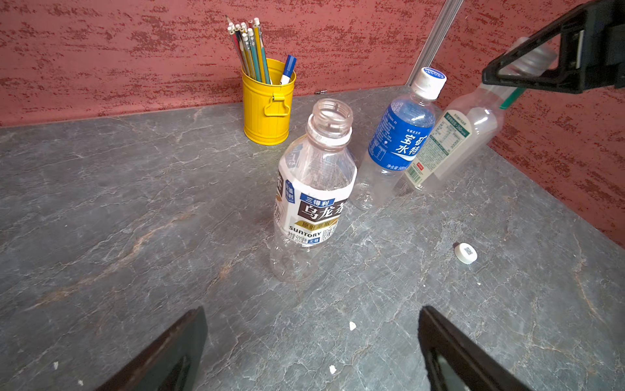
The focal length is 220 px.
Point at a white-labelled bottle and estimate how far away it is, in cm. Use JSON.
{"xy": [314, 189], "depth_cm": 15.8}
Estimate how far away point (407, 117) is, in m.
0.263
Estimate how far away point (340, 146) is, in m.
0.148
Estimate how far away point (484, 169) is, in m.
0.533
